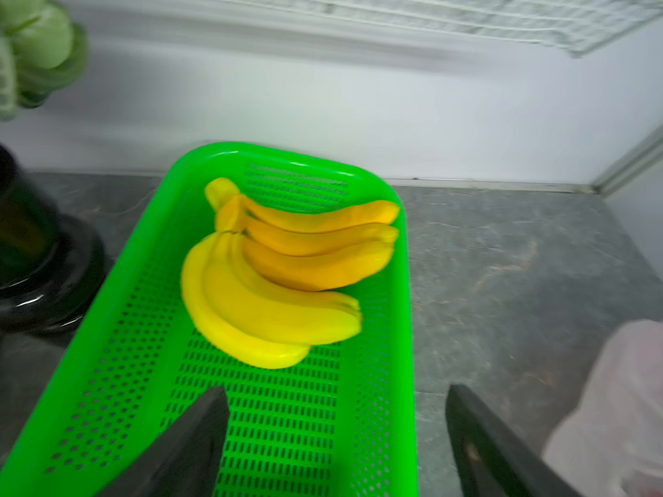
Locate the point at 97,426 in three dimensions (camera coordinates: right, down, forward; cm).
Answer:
(-18.7, 13.3, 22.5)

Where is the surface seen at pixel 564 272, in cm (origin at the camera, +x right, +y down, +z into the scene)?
(37.7, 3.6, 45.3)

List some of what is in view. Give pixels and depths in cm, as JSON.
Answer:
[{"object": "green basket", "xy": [124, 343], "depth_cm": 24.4}]

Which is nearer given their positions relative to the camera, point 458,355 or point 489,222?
point 458,355

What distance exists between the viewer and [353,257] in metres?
0.282

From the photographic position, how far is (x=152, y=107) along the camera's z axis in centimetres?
36.6

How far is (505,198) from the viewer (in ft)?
1.690

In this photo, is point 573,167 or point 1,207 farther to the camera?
point 573,167

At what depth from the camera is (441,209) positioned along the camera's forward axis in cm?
47.5

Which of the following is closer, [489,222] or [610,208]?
[489,222]

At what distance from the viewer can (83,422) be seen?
0.215 meters

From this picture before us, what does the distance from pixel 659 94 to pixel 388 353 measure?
597mm

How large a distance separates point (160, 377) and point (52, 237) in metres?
0.155

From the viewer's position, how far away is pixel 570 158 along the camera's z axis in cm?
52.8

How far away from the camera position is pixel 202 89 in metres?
0.357

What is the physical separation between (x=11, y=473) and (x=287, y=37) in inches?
16.50

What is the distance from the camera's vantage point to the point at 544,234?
0.487 metres

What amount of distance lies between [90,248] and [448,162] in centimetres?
51.6
